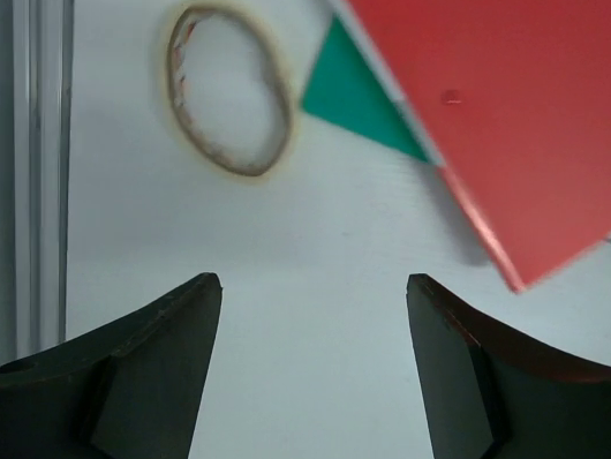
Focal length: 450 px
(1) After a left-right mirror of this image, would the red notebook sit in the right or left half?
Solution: left
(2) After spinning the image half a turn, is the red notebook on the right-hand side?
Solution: no
